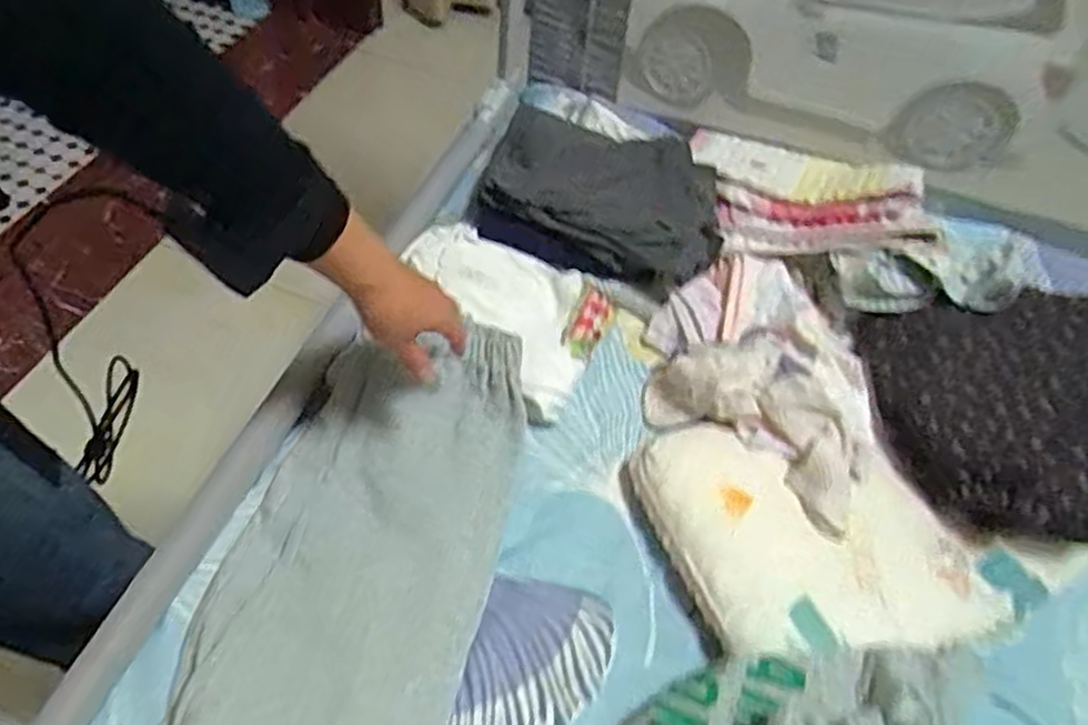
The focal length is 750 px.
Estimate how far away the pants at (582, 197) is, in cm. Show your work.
Edges: (480, 176), (721, 243)
True size ≈ 26.6 cm
Apparent size = sqrt((721 - 480)^2 + (243 - 176)^2) = 250 px
Distance from the camera = focal length * true size / apparent size = 750 * 26.6 / 250 = 79.8 cm
